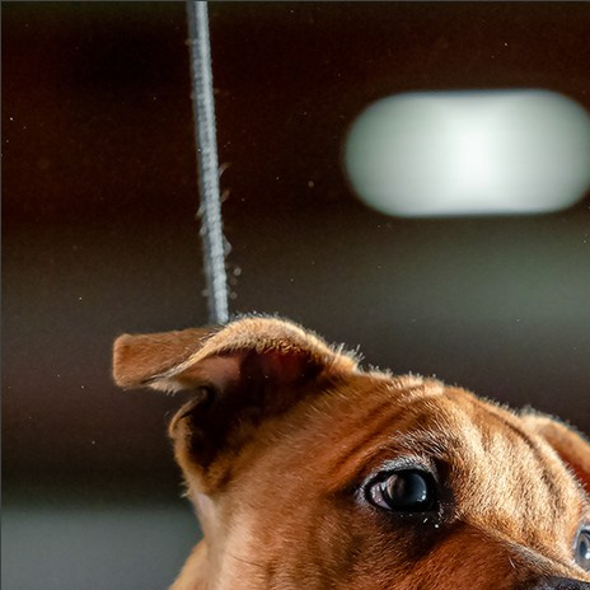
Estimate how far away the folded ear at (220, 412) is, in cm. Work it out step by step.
Edge pixels: (184, 477), (350, 354)
Physical size ≈ 7.8 cm
Apparent size = sqrt((350 - 184)^2 + (477 - 354)^2) = 207 px
Focal length ≈ 9580 px
Depth = focal length * physical size / apparent size = 9580 * 7.8 / 207 = 361.0 cm
